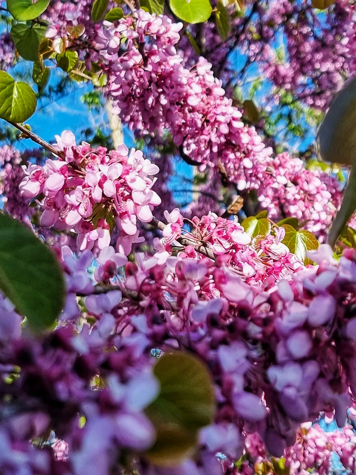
- The small flower bunch at [93, 192] vs the green leaf at [180, 407], which is nearer the lens?
- The green leaf.
- I want to know how far the pink blossom cluster at [177, 97] is from the green leaf at [180, 407].
- 269 mm.
- For the blurred green leaf at [28, 40] and the pink blossom cluster at [177, 97], whose distance to the camera is larger?
- The blurred green leaf.
- Distance from camera: which is greater, the point at [142, 49] or the point at [262, 305]?
- The point at [142, 49].
- Quick one: depth of the point at [204, 241]?
- 353 mm.
